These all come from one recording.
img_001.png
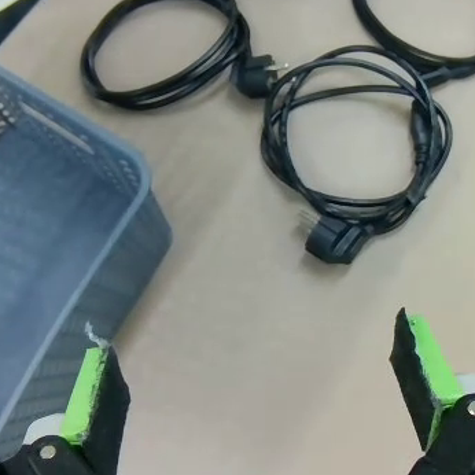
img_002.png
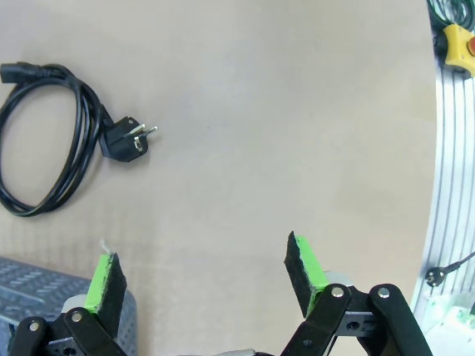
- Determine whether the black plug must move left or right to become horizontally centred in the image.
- Right.
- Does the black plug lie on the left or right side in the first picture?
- Right.
